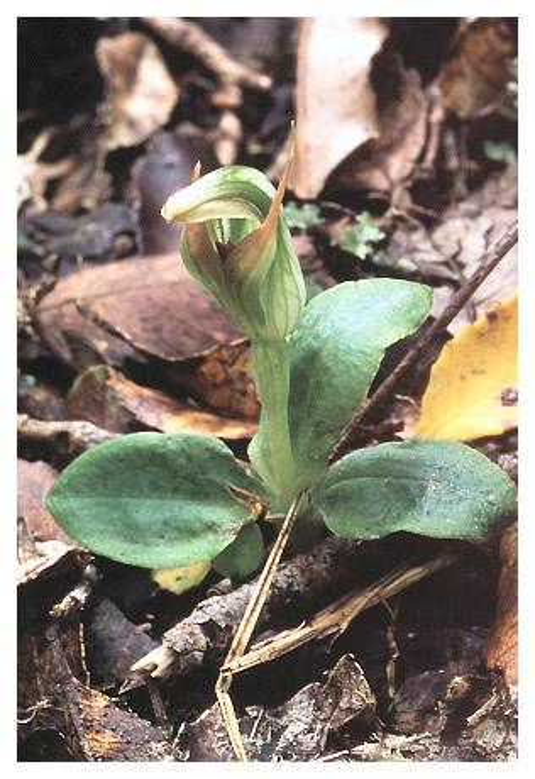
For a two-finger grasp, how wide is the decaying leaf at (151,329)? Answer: 0.7 inches
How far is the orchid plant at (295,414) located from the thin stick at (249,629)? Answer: 1.2 inches
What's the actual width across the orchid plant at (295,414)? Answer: 2.3 inches
